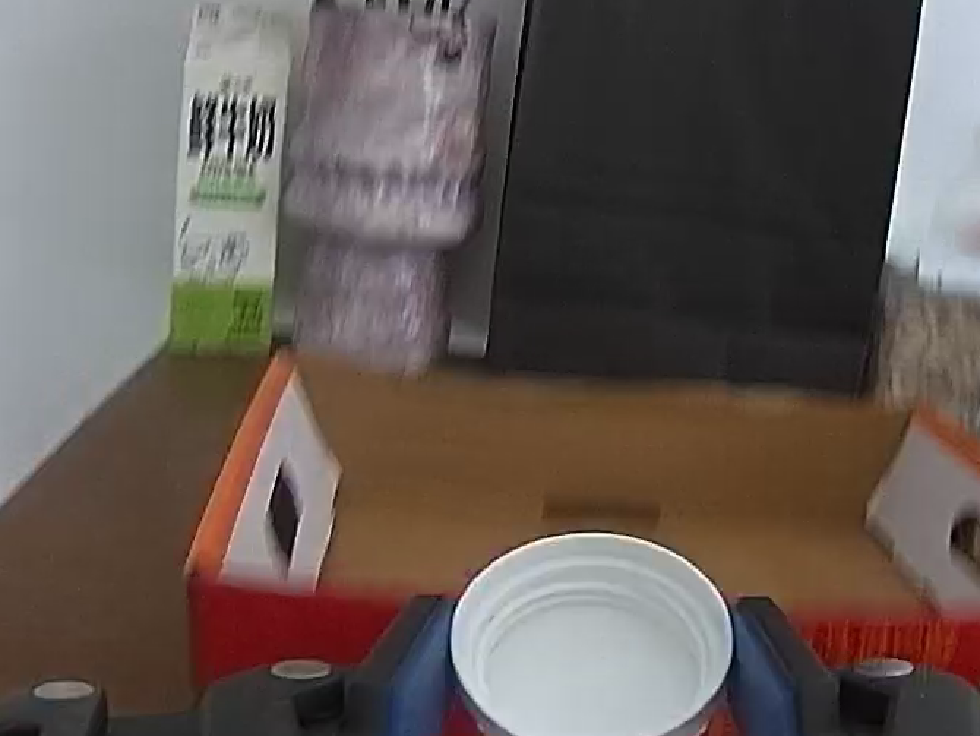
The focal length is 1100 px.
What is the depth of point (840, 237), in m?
0.713
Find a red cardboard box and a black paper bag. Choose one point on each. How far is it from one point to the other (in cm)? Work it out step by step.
Red cardboard box: at (885, 527), depth ≈ 56.1 cm
Black paper bag: at (715, 85), depth ≈ 69.6 cm
Difference in the image plane ≈ 27.7 cm
Depth difference = 69.6 − 56.1 = 13.5 cm
Straight-line distance = √(difference in the image plane² + depth difference²) = √(27.7² + 13.5²) = 30.8 cm
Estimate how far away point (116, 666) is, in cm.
36.7
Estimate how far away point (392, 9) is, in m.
0.652
